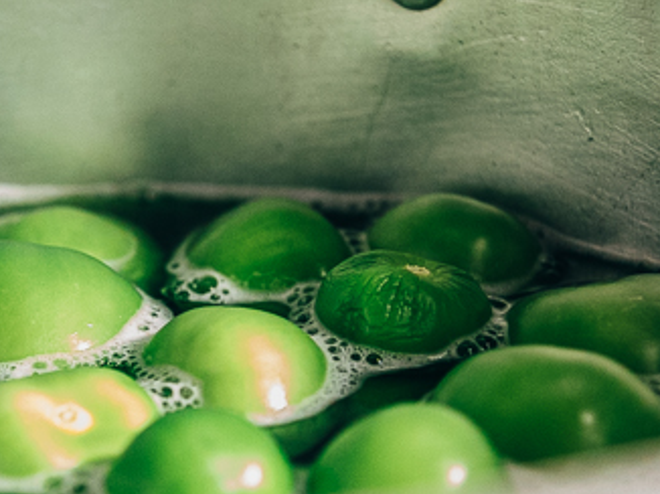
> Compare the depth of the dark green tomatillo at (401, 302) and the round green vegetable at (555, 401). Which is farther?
the dark green tomatillo
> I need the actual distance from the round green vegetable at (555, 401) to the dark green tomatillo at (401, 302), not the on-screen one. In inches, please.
approximately 3.1 in
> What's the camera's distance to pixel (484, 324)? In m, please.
approximately 0.508 m
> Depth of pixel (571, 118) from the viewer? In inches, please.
approximately 21.4 in
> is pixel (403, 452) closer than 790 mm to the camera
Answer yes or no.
yes
